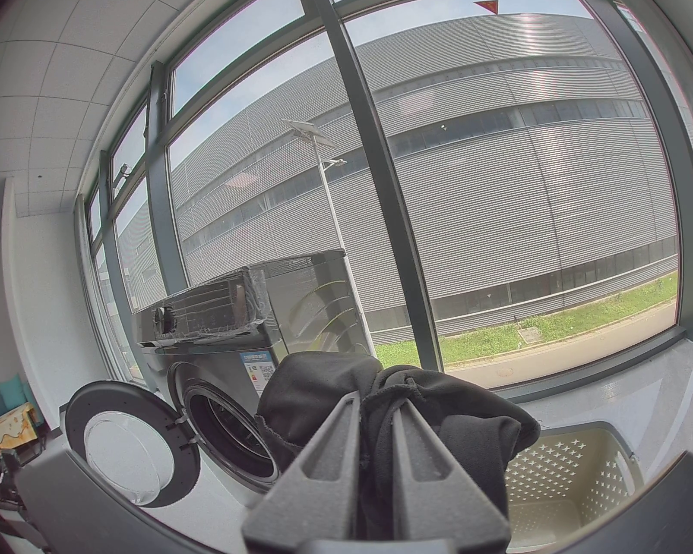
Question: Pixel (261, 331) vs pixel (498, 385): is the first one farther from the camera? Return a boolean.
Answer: false

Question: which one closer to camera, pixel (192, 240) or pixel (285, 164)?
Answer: pixel (285, 164)

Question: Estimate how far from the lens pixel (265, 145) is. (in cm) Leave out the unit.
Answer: 101.7

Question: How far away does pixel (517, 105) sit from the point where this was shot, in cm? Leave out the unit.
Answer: 56.9

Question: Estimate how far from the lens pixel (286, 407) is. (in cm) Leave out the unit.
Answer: 10.8

